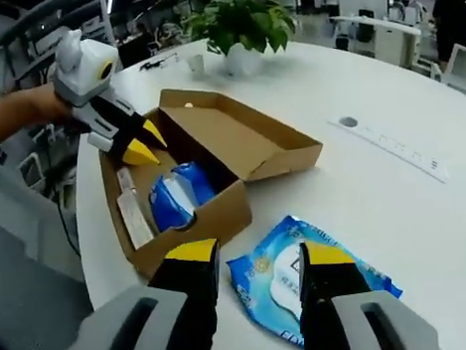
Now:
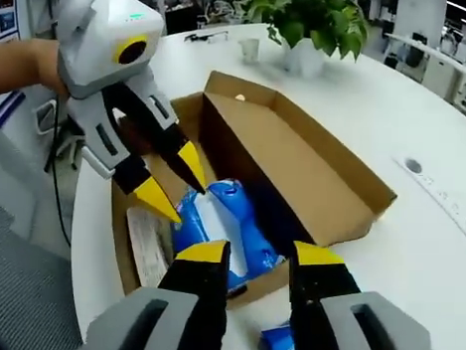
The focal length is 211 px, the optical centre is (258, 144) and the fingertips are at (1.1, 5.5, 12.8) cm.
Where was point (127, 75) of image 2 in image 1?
[102, 89]
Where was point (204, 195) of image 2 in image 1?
[170, 178]
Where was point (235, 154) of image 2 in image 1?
[189, 145]
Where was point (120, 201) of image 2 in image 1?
[111, 183]
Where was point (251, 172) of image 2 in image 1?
[202, 154]
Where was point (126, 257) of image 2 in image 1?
[121, 226]
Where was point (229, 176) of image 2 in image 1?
[186, 161]
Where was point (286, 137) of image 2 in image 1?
[228, 125]
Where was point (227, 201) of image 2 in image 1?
[183, 173]
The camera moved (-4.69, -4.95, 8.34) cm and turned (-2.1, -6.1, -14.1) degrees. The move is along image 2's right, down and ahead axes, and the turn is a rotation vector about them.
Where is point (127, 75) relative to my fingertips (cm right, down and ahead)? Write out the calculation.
In image 1: (102, 89)
Lens distortion: too large to triangulate
Estimated depth ~ 13.9 cm
Right of the camera ~ -10.5 cm
Down from the camera ~ -5.6 cm
From the fingertips = (right, down, depth) - fingertips = (-10.5, -5.6, 13.9) - (1.1, 5.5, 12.8) = (-11.6, -11.1, 1.1) cm
Between the fingers? no
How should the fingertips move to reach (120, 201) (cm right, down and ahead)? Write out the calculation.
In image 1: (111, 183)
Lens distortion: too large to triangulate
Estimated depth ~ 18.5 cm
Right of the camera ~ -14.7 cm
Down from the camera ~ 6.1 cm
From the fingertips = (right, down, depth) - fingertips = (-14.7, 6.1, 18.5) - (1.1, 5.5, 12.8) = (-15.8, 0.6, 5.7) cm
Between the fingers? no
